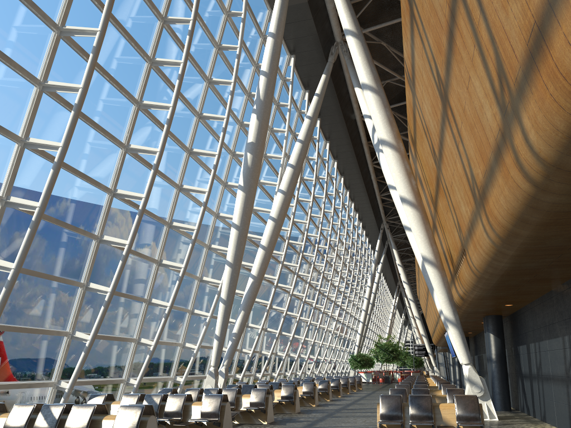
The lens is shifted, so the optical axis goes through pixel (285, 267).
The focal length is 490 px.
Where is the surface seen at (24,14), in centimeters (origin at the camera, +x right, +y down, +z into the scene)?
(-448, -435, 845)

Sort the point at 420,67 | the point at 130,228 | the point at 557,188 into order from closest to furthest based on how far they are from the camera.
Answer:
the point at 557,188, the point at 420,67, the point at 130,228

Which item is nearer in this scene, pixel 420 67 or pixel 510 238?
pixel 510 238

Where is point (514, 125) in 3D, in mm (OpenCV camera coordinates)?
(2206, -1363, 4726)

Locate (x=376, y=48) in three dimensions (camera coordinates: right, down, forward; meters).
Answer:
(4.50, -10.86, 24.41)

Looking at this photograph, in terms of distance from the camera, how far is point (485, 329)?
16.7 meters

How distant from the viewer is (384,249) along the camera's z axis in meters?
51.1

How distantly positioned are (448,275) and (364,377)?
32.2m

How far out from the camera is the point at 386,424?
9.20 metres

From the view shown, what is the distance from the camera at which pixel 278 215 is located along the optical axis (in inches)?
689

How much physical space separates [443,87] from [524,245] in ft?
8.51

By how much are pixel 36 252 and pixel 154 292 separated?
4.60m

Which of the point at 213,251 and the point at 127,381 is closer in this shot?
the point at 127,381

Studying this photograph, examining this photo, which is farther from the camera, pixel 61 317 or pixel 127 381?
pixel 127 381

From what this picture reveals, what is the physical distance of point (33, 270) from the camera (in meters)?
9.69

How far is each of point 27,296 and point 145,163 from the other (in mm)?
4440

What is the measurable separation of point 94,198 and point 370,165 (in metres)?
24.3

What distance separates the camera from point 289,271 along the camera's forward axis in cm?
2617

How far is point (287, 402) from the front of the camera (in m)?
15.5

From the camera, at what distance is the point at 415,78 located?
9.34 metres

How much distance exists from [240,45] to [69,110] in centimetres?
647

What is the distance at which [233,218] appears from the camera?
1469 centimetres

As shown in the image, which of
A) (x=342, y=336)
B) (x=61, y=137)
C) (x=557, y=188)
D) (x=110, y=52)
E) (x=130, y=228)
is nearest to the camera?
(x=557, y=188)
